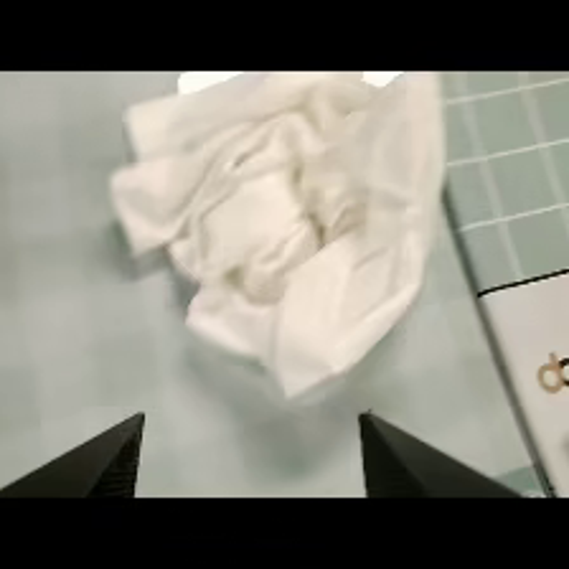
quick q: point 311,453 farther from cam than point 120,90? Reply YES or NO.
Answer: NO
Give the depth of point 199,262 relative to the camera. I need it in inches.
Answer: 16.4
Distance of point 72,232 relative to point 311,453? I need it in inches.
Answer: 9.1
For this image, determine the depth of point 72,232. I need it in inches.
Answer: 16.7
